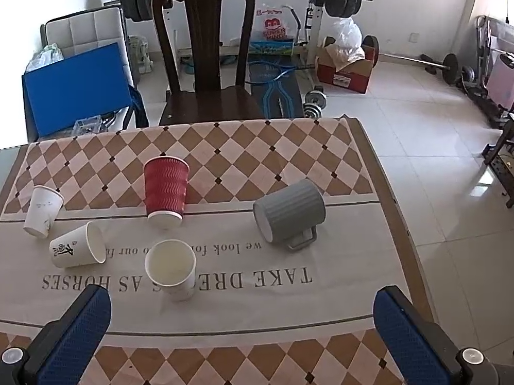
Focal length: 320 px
Sweeping across the picture rightward, which of the grey mug or the printed white cup near (82, 245) gets touched last?
1: the grey mug
2: the printed white cup

1

Suppose a hand passes sideways just in front of the lens, blocking the printed white cup near (82, 245) earlier than the grey mug. From which side, right or left, did it enter?
1: right
2: left

2

Would you need to subtract from the white paper cup near (170, 261)'s x-coordinate to reach the centre's x?
1: yes
2: no

2

